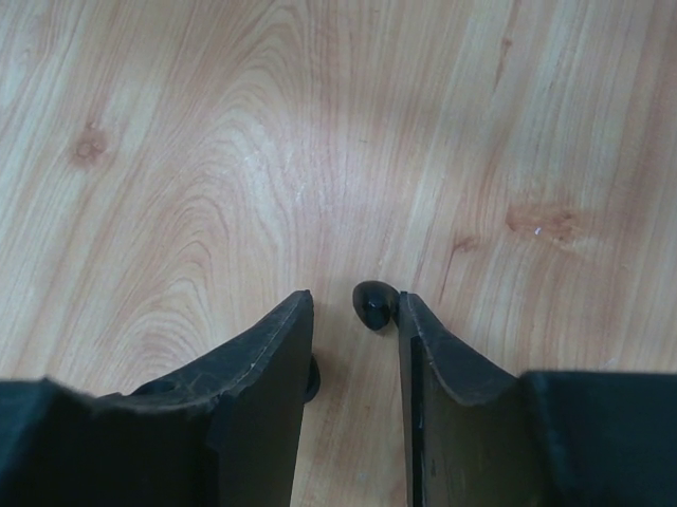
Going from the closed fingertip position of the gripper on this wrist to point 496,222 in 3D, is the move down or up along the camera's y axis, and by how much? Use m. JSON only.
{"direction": "up", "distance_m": 0.028}

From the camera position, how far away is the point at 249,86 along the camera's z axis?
169 mm

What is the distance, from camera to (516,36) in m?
0.163

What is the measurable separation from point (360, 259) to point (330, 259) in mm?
11

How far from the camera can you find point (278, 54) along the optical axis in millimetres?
169

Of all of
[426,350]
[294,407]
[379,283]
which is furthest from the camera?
[379,283]

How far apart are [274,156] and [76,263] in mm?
81

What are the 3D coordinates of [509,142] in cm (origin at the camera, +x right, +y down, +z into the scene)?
(6.2, -4.1, 16.1)

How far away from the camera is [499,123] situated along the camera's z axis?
0.161 meters

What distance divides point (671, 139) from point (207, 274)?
17.5 centimetres

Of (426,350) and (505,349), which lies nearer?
(426,350)

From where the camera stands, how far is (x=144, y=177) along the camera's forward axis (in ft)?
0.559

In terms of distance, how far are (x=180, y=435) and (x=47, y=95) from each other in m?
0.169

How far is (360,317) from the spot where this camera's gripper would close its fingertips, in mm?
7

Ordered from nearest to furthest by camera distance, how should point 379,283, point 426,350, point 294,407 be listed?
point 426,350
point 294,407
point 379,283

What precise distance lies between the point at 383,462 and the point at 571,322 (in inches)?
3.25

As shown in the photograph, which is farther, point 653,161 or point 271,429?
point 653,161

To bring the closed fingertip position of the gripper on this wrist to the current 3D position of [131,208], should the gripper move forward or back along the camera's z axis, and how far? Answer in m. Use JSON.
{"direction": "forward", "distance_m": 0.020}

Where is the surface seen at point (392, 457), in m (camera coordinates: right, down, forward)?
(0.019, 0.071, 0.157)

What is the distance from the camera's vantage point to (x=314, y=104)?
167mm

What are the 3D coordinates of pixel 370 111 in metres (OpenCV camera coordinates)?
(0.012, -0.052, 0.165)

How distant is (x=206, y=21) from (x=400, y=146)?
0.284 feet

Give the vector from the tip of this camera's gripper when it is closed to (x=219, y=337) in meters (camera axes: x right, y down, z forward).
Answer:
(-0.046, 0.013, 0.015)

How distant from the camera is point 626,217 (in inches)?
6.13

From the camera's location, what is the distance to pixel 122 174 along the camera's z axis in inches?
6.73

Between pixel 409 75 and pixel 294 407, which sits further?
pixel 409 75

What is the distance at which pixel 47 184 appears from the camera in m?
0.173
